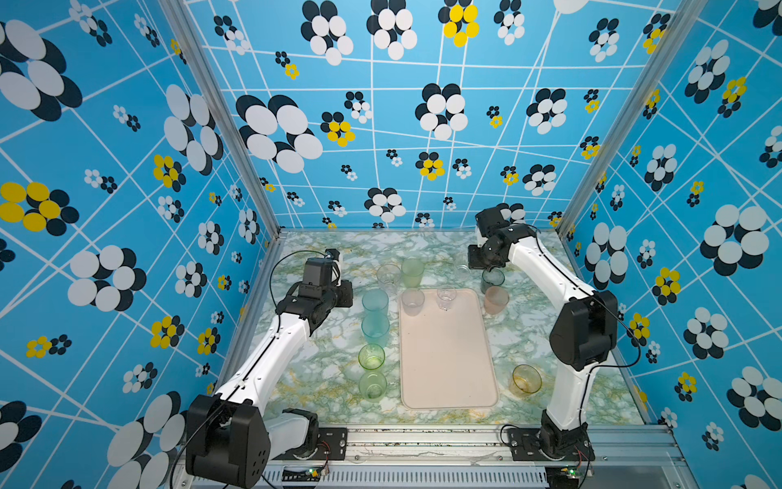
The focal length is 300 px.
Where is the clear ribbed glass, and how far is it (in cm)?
(445, 294), 99.5 cm
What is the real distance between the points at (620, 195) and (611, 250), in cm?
17.7
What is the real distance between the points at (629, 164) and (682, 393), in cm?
63.8
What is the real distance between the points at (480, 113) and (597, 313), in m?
0.66
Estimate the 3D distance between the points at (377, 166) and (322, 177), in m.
0.21
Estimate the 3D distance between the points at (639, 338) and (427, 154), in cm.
85.1
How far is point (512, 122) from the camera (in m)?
0.93
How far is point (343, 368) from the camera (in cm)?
87.9
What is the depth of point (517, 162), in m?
1.03
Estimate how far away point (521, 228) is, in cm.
67.2
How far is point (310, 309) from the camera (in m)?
0.58
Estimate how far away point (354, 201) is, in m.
1.17
